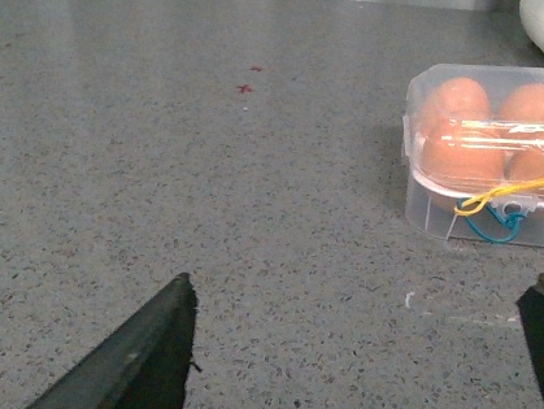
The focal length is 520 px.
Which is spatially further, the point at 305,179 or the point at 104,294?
the point at 305,179

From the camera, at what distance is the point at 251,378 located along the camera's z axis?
0.661ft

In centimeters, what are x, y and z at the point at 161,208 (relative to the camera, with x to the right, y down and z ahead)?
(-6.0, 0.2, 29.1)

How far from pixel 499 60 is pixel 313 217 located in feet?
1.134

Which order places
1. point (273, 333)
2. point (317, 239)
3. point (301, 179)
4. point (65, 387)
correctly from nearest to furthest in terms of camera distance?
point (65, 387) → point (273, 333) → point (317, 239) → point (301, 179)

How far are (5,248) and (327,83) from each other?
0.285m

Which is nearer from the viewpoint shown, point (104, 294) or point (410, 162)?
point (104, 294)

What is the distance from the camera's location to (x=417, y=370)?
203 millimetres

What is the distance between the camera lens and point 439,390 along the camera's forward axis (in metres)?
0.196

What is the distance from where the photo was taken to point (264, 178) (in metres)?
0.317

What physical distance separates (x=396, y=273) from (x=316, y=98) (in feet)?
0.684

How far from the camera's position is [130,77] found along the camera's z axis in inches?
17.57

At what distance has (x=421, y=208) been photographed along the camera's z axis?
0.880ft

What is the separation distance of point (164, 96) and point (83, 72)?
92 mm

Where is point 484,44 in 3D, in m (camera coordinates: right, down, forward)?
(0.238, -0.178, 0.555)

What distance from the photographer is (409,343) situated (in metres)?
0.214

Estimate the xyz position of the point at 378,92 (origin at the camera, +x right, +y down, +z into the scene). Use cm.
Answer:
(9.0, -9.5, 43.1)

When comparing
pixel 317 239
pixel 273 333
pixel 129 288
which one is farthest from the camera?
pixel 317 239

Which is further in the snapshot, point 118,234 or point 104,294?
point 118,234

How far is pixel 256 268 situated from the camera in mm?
252

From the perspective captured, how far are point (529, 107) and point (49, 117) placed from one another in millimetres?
320

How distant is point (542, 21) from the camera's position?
1.562 ft

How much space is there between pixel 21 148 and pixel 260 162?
154 millimetres
